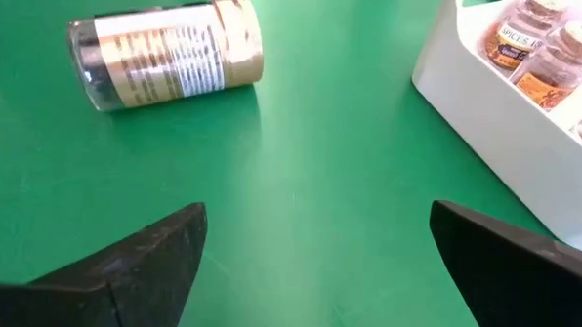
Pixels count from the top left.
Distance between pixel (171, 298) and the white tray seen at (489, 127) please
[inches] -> Looks like 8.5 inches.
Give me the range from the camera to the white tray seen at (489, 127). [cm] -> It's roughly 21.1 centimetres from the lens.
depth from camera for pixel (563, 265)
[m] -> 0.065 metres from the camera.
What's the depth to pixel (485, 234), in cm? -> About 8.2 centimetres.
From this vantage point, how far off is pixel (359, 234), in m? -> Depth: 0.184 metres.
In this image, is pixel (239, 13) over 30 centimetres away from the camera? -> No
